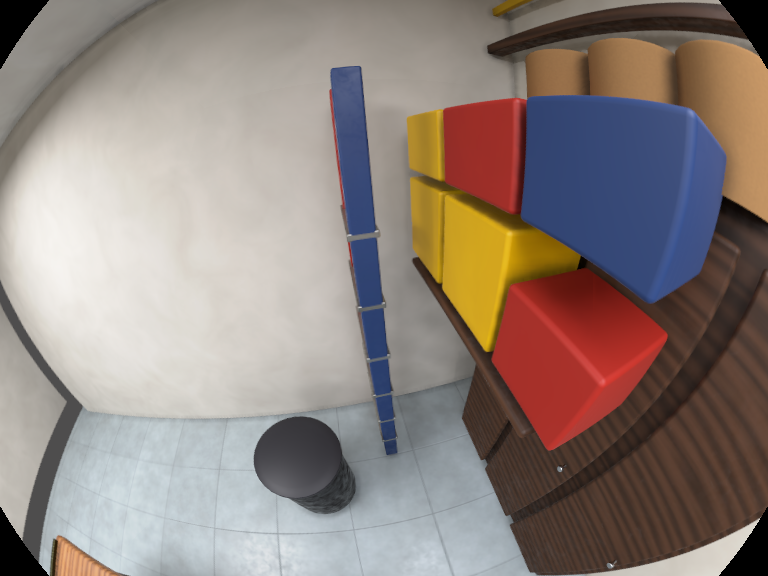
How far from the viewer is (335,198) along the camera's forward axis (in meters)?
1.164

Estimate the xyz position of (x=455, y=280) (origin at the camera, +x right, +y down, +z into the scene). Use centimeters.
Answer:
(20.9, -2.2, 76.0)

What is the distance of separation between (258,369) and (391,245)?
3.956 ft

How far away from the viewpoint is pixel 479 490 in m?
1.296

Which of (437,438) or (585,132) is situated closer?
(585,132)

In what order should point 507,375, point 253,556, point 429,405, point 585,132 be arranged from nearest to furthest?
point 585,132 → point 507,375 → point 253,556 → point 429,405

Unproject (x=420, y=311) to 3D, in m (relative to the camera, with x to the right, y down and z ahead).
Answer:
(0.223, 0.144, 1.615)

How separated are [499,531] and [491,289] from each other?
1.613m

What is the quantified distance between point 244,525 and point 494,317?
1988 mm

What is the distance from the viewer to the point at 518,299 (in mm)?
463

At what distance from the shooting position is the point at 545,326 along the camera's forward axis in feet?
1.281

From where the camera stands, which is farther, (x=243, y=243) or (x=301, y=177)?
(x=243, y=243)

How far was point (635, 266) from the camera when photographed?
20.3cm

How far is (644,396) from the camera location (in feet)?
1.246

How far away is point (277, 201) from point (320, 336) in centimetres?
83.2

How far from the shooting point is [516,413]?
48.7 cm

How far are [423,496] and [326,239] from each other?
1.652 meters

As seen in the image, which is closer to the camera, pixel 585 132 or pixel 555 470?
pixel 585 132

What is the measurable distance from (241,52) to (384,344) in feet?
4.603

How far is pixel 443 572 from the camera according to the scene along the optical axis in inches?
33.77

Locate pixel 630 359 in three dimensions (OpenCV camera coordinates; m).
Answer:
(0.387, 0.112, 0.280)

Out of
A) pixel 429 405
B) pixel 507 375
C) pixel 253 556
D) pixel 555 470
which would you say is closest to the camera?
pixel 507 375

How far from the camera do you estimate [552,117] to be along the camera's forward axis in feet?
0.875
